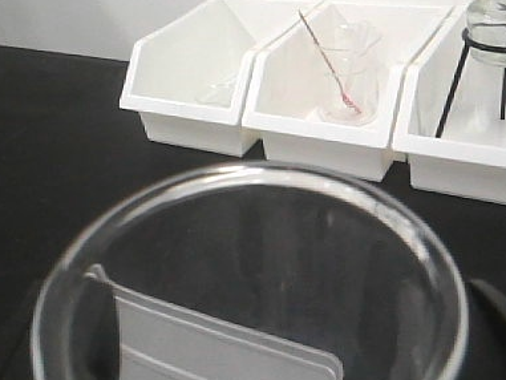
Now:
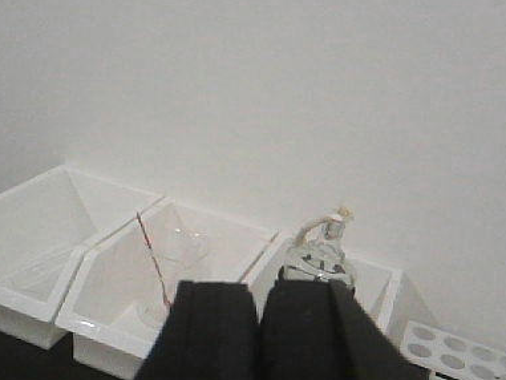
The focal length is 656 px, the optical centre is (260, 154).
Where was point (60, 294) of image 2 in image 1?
[241, 96]
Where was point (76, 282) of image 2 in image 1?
[253, 83]
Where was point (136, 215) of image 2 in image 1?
[300, 18]
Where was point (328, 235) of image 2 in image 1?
out of view
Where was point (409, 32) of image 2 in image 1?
out of view
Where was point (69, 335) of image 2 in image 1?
[259, 142]
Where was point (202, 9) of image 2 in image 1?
out of view
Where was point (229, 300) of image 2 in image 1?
on the gripper
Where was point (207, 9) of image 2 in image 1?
out of view
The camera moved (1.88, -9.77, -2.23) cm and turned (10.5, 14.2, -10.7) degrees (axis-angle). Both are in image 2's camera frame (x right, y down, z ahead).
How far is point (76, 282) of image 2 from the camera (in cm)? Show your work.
Same point in image 1: (253, 83)
Lens distortion: small
Without the rotation = (253, 83) rotated by (-10.5, -14.2, 10.7) degrees = (90, 188)
Disparity in y = 188 - 282 = -94 px
Pixels from centre = 188 - 154 = 34 px
Depth = (focal length * move down - pixels from centre * move ahead) / disparity = (656 * (-9.77) - 34 * (-2.23)) / (-94) = (-6409.12 - (-75.82)) / (-94) = -6333.3 / (-94) = 67.4 cm
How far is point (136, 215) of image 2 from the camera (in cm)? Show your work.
Same point in image 1: (300, 18)
Lens distortion: small
Without the rotation = (300, 18) rotated by (-10.5, -14.2, 10.7) degrees = (151, 134)
Disparity in y = 134 - 215 = -81 px
Pixels from centre = 134 - 154 = -20 px
Depth = (focal length * move down - pixels from centre * move ahead) / disparity = (656 * (-9.77) - (-20) * (-2.23)) / (-81) = (-6409.12 - 44.6) / (-81) = -6453.72 / (-81) = 79.7 cm
